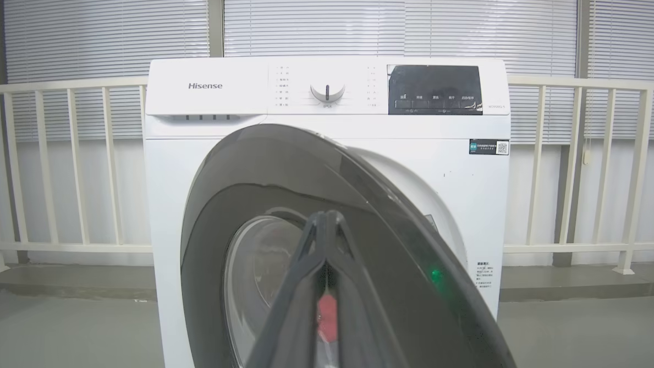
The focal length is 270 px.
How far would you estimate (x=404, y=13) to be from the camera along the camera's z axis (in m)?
1.232

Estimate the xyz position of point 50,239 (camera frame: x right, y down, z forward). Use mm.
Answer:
(-1399, 280, 1280)

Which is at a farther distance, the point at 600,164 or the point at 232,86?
the point at 600,164

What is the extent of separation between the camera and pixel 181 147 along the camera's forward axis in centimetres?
43.2

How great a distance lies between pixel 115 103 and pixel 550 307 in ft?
7.303

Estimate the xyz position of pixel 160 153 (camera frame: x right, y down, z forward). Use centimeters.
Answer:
(-27.0, -4.9, 43.2)

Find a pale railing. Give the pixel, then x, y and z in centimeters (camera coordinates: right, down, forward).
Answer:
[56,165], at (-131.2, -9.3, 124.4)

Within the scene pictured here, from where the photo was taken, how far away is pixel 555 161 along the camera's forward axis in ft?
4.697

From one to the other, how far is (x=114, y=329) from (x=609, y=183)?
2.503m

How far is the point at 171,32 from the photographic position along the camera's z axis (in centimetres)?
119.4

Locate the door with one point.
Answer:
(359, 231)

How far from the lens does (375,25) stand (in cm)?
123.5

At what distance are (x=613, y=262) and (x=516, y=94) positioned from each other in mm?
1204

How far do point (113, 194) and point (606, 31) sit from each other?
246.7 centimetres

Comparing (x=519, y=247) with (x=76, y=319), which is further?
(x=519, y=247)

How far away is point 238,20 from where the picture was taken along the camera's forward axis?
1.211m

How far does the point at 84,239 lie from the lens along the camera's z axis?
1.224 metres

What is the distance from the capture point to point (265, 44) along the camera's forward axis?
122.9 centimetres
